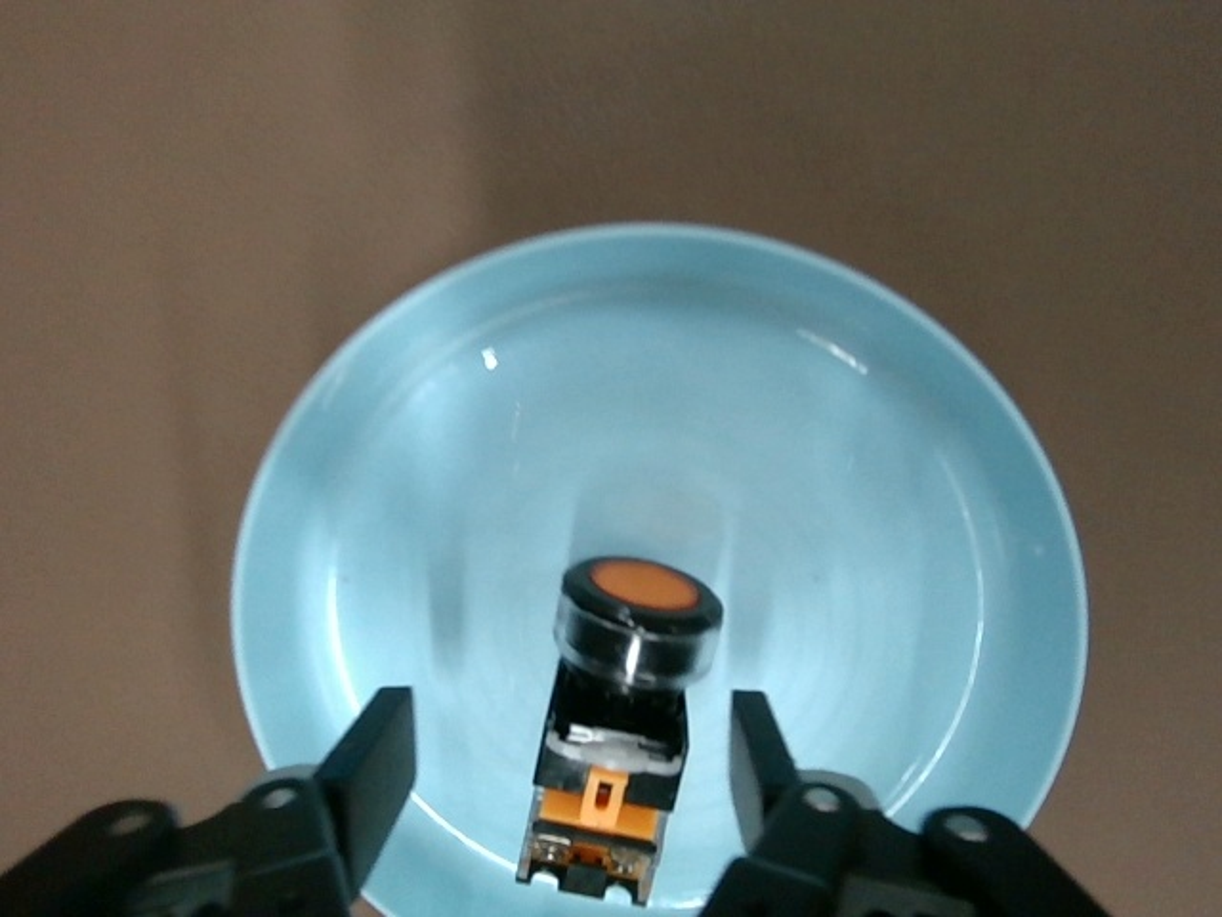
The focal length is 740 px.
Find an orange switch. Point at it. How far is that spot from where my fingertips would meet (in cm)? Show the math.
Where the fingertips would meet: at (570, 746), depth ≈ 16.4 cm
Orange switch: at (615, 736), depth ≈ 14.3 cm
Forward = object depth - fingertip depth = 14.3 - 16.4 = -2.1 cm
Right of the fingertips ≈ 1.0 cm
Down from the fingertips ≈ -1.0 cm
Straight-line distance = sqrt(forward^2 + right^2 + down^2) = sqrt((-2.1)^2 + 1.0^2 + (-1.0)^2) = 2.5 cm
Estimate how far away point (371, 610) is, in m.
0.179
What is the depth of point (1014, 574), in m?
0.163
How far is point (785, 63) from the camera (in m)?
0.154
